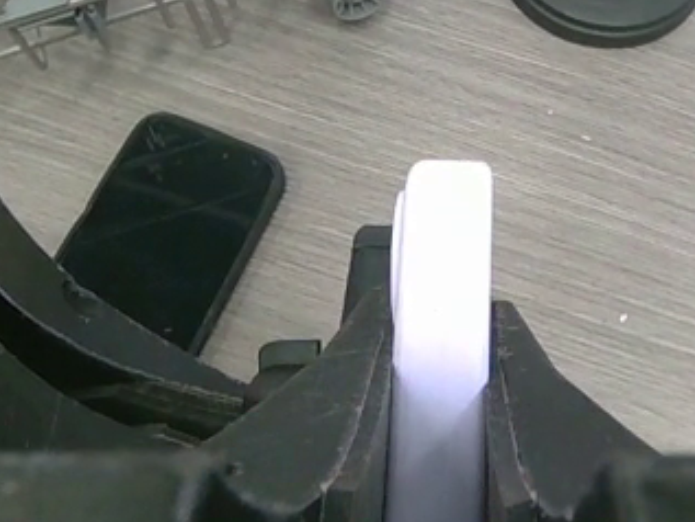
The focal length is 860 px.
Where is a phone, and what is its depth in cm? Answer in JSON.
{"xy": [176, 218], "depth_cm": 38.0}
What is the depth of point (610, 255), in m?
0.39
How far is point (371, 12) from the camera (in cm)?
42.3
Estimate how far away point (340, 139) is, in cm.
40.9
